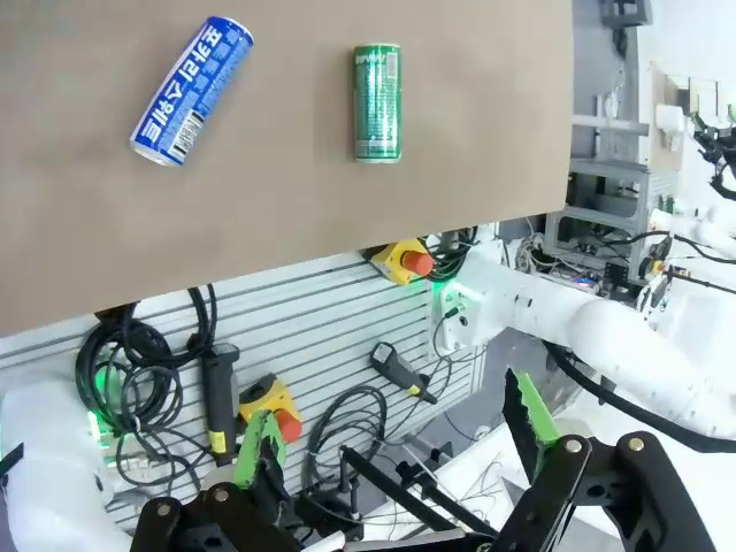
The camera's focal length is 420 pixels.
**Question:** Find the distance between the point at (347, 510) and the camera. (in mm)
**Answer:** ~795 mm.

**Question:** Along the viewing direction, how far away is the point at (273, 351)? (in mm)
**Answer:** ~635 mm.

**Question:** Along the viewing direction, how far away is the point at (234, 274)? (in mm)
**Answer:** ~406 mm.

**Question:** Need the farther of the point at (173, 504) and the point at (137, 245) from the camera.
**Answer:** The point at (137, 245).

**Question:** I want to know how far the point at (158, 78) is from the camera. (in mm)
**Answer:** ~294 mm.

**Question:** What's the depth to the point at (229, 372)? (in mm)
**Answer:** ~557 mm.

